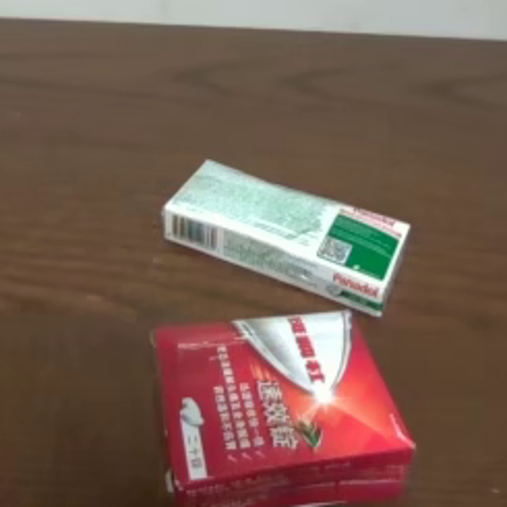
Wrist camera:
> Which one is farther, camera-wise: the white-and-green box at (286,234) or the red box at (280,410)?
The white-and-green box is more distant.
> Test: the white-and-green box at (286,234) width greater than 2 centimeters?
Yep.
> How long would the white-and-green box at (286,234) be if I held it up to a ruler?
Somewhere around 11.7 centimeters.
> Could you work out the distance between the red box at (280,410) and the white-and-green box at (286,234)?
My estimate is 10.7 centimeters.
